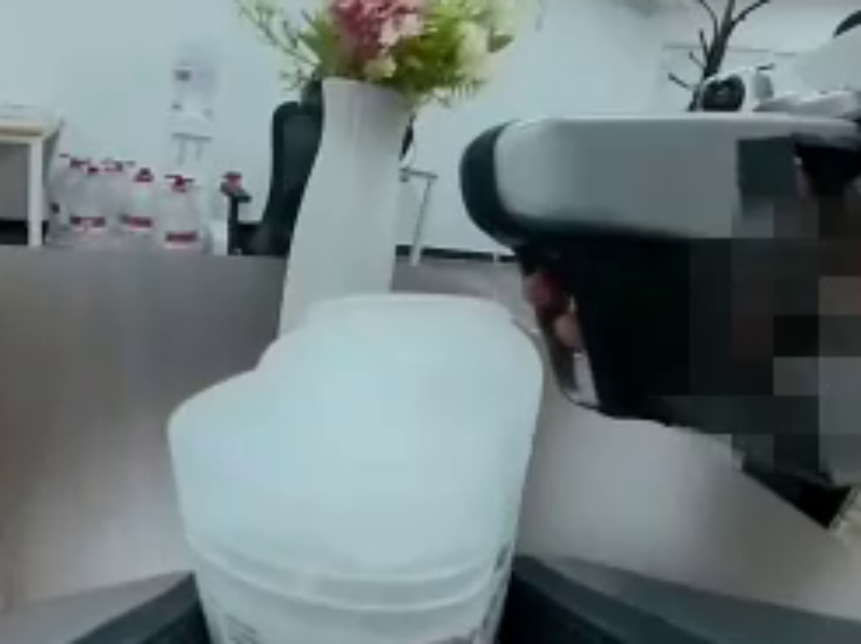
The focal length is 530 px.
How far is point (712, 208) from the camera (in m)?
0.103
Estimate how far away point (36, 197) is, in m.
2.040
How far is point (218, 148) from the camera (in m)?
3.058
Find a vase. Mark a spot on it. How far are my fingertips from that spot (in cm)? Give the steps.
Where the fingertips would meet: at (393, 550), depth: about 11.0 cm
Vase: at (341, 243), depth: about 39.4 cm
Forward = object depth - fingertip depth = 39.4 - 11.0 = 28.4 cm
Right of the fingertips: about -2.0 cm
Down from the fingertips: about -10.2 cm
Straight-line distance = sqrt(forward^2 + right^2 + down^2) = sqrt(28.4^2 + (-2.0)^2 + (-10.2)^2) = 30.2 cm
